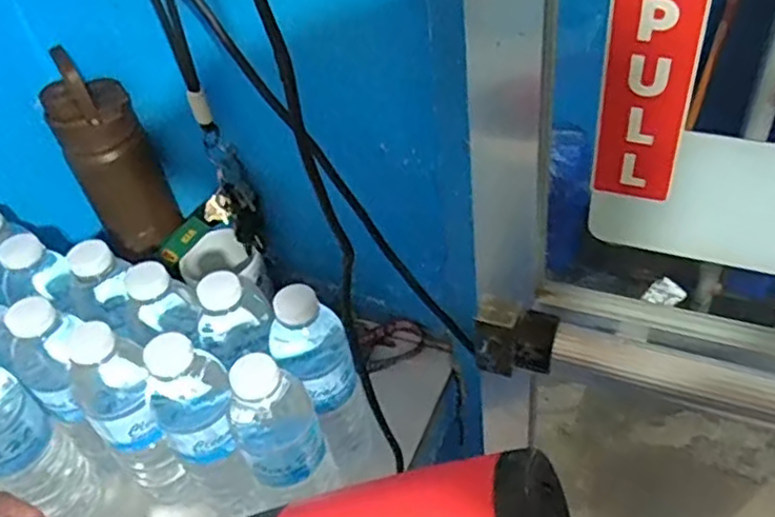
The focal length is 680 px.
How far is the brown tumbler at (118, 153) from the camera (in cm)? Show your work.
Opposite edges: (54, 46), (159, 248)
Real size ≈ 21.1 cm
Apparent size = sqrt((159 - 54)^2 + (248 - 46)^2) = 228 px
Distance from the camera = focal length * real size / apparent size = 680 * 21.1 / 228 = 62.9 cm
